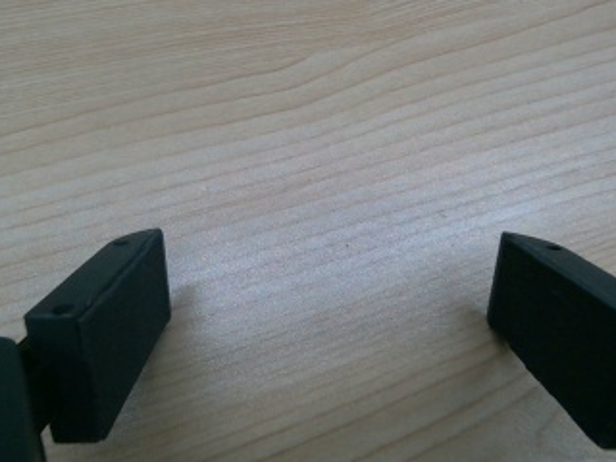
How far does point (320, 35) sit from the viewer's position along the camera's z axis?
0.155 metres

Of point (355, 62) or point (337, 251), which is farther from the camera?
point (355, 62)

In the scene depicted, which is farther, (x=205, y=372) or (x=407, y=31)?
(x=407, y=31)

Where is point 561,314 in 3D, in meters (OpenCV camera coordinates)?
(0.044, 0.015, 0.075)

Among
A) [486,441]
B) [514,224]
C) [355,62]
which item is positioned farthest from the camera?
[355,62]

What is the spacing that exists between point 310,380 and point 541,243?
0.194 ft

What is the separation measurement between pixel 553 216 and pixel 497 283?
0.153ft

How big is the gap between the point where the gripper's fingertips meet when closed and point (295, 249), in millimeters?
9

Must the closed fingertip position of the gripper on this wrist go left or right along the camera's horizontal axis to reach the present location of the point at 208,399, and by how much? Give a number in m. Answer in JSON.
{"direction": "left", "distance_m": 0.028}

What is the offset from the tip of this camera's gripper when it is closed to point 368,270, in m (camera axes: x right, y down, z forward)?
(0.012, 0.003, 0.001)

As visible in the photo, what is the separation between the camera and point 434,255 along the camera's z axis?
0.385ft

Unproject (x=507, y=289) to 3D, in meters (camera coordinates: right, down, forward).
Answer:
(0.041, 0.012, 0.089)

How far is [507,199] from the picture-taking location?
126 mm

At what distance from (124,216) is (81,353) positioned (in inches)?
2.61

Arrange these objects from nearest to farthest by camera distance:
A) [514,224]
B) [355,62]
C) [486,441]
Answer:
[486,441], [514,224], [355,62]

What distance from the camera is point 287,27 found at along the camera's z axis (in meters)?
0.156

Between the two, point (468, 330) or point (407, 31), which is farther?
point (407, 31)

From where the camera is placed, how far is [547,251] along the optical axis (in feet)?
0.270

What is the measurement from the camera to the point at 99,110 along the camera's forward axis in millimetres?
135

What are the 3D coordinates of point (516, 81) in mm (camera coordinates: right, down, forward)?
(72, -52, 147)

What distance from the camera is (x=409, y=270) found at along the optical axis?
0.378ft

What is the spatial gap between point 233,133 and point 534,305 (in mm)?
96

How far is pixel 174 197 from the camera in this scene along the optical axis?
0.122m

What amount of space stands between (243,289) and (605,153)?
4.69 inches

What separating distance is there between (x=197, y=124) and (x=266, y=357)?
77 mm

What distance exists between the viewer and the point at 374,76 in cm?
14.6

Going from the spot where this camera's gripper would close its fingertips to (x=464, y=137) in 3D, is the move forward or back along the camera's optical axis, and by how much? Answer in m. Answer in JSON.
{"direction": "forward", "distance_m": 0.022}
